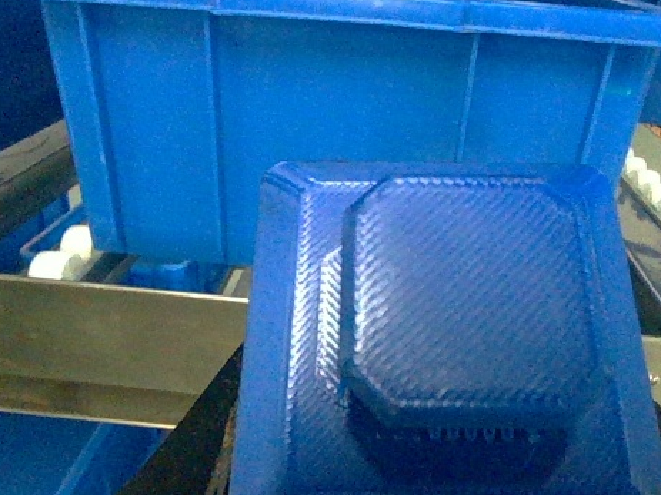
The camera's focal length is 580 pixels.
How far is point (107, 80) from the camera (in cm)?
29.8
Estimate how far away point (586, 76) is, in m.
0.29
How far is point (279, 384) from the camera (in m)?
0.06
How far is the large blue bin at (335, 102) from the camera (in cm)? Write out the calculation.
Real span ≈ 30.1 cm
Edges: (68, 117), (645, 86)
Span in pixels = √((645 - 68)² + (117 - 86)²) = 578 px
Distance = focal length · real span / span in pixels = 580 · 30.1 / 578 = 30.2 cm
